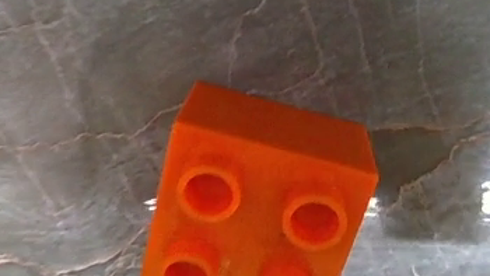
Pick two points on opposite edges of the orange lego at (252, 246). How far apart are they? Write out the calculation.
Real span ≈ 3.1 cm
Edges: (152, 220), (340, 270)
Span in pixels = √((340 - 152)² + (270 - 220)²) = 195 px
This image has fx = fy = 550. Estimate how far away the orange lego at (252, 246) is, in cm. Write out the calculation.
Distance = focal length · real span / span in pixels = 550 · 3.1 / 195 = 8.7 cm
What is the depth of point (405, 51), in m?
0.093
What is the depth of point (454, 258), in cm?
10.6
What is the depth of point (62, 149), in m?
0.107
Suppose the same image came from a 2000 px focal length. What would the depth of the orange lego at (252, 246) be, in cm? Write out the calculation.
Distance = focal length · real span / span in pixels = 2000 · 3.1 / 195 = 31.8 cm
